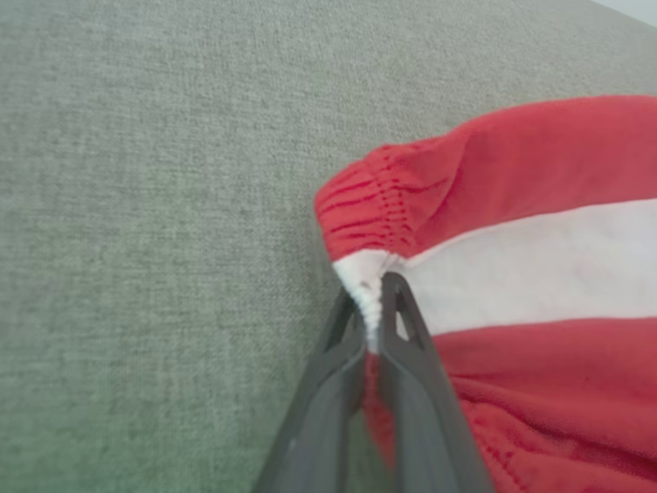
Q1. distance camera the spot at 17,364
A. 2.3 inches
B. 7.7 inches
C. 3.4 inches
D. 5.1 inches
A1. C

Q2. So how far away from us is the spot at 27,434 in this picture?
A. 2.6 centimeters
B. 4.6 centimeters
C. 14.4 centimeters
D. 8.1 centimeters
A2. D

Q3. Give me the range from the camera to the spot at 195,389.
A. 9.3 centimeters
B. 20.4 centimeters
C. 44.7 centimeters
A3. A

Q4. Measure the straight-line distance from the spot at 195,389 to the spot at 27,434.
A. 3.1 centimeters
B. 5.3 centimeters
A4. A

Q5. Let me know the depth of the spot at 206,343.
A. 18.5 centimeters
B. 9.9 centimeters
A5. B

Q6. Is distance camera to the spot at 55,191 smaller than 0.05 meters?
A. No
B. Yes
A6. A

